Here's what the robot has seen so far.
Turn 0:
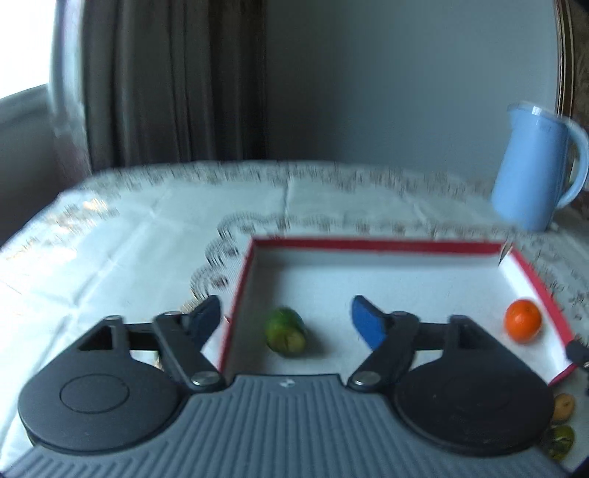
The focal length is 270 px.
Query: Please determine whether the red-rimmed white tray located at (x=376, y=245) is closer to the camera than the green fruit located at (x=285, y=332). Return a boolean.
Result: False
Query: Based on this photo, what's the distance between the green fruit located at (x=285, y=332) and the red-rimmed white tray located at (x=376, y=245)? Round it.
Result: Looks like 14 centimetres.
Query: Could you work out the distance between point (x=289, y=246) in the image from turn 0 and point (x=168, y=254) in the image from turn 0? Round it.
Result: 14 centimetres or so.
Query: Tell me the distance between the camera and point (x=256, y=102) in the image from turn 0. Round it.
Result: The depth is 114 centimetres.
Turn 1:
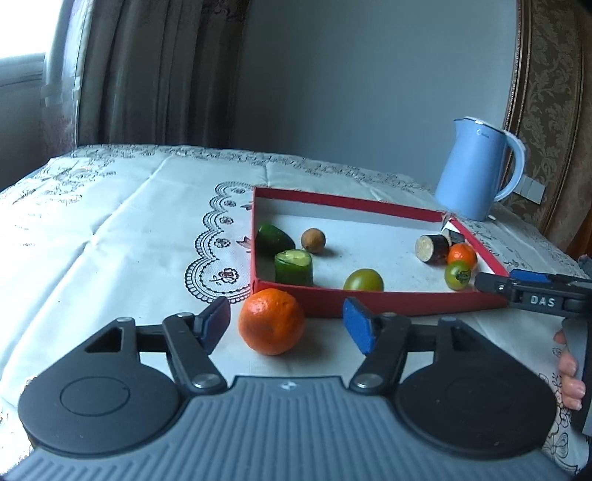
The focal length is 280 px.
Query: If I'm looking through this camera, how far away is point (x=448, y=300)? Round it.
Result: It's about 22 centimetres away.
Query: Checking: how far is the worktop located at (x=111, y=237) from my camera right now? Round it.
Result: Its depth is about 25 centimetres.
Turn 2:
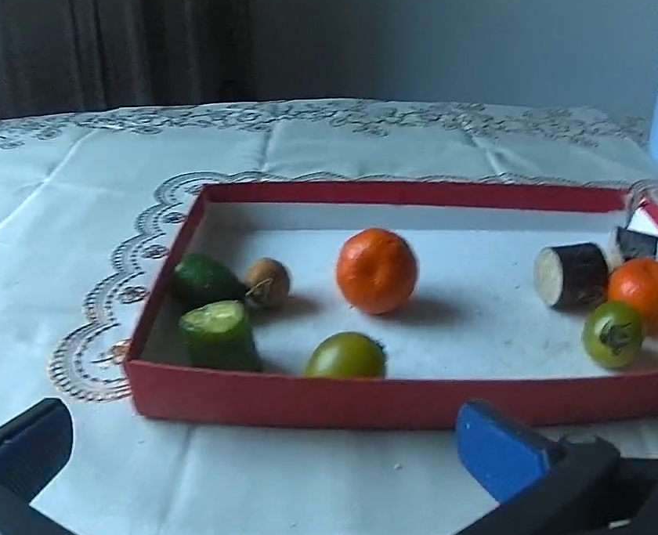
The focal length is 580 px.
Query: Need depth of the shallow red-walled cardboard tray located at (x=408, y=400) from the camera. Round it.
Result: Maybe 23 centimetres.
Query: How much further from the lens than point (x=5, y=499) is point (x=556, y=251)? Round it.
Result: By about 24 centimetres.
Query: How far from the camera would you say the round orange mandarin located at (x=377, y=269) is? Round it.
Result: It's about 29 centimetres away.
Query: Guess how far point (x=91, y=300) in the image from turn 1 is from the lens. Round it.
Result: Maybe 17 centimetres.
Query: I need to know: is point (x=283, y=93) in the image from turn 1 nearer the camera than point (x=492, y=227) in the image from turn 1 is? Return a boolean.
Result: False
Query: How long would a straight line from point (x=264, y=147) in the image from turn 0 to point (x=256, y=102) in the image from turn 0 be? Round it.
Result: Looks like 22 centimetres.
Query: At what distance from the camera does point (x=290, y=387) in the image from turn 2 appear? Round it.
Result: Point (x=290, y=387) in the image from turn 2 sits about 23 centimetres away.
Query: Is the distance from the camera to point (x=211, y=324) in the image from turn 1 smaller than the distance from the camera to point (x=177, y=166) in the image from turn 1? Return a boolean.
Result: True
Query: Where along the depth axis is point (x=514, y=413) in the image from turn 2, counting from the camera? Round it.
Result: Its depth is about 23 centimetres.
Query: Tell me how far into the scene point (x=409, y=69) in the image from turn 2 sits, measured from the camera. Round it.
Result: Its depth is about 123 centimetres.
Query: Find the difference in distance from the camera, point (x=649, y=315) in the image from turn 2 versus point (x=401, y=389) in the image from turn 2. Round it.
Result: It's 6 centimetres farther away.
